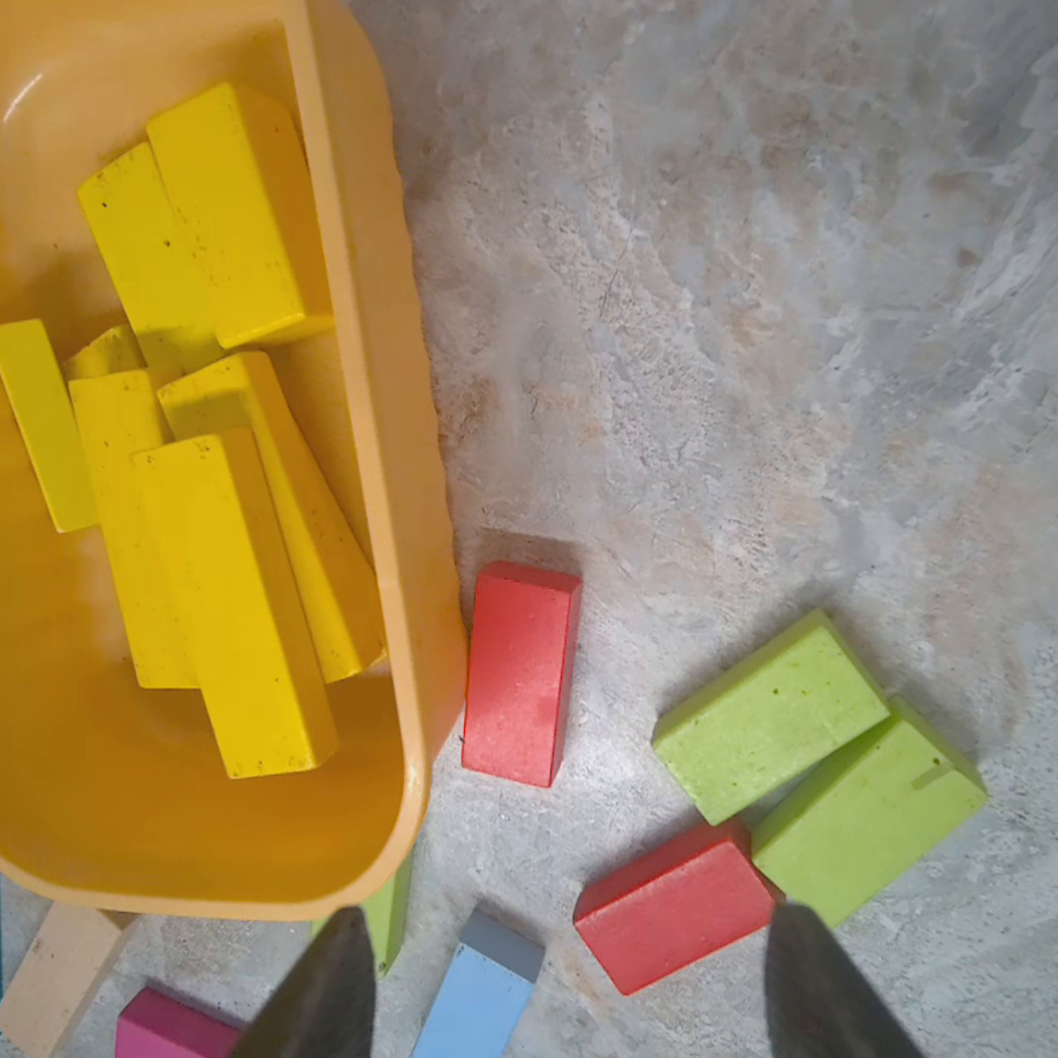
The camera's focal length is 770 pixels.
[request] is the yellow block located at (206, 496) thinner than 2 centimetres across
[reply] nope
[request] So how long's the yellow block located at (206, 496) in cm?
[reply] 8.9 centimetres
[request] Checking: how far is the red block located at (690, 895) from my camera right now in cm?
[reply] 23.3 centimetres
